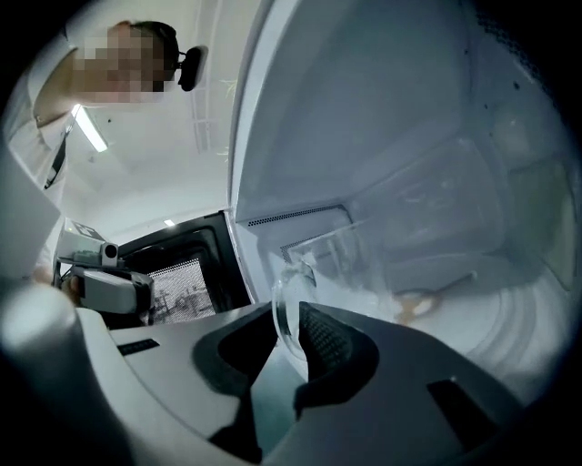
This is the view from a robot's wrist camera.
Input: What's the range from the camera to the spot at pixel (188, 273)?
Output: The spot at pixel (188, 273) sits about 7.4 in away.
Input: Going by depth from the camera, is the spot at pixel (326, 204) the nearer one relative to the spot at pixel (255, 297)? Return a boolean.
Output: False
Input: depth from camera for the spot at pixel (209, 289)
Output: I'd estimate 7.6 in.
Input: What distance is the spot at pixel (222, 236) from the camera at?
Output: 8.0 in, roughly.
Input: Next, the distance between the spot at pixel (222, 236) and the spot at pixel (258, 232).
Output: It comes to 2.3 in.
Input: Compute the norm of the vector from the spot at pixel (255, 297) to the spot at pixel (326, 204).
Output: Looks like 8.8 in.
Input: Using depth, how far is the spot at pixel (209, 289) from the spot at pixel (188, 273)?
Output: About 1.7 in, straight-line.
